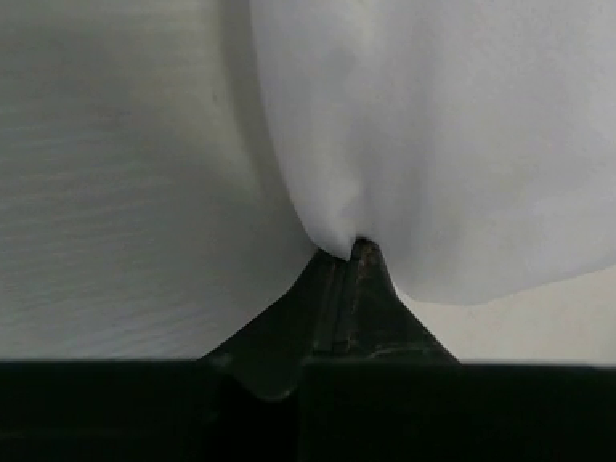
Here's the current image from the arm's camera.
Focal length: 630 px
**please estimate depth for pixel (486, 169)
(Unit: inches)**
~5.7in

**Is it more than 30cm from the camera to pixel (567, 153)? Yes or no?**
No

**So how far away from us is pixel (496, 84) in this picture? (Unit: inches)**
~5.2in

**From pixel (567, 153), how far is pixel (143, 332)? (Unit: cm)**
~10.8cm

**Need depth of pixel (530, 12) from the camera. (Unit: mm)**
~124mm

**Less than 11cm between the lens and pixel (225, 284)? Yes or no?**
No

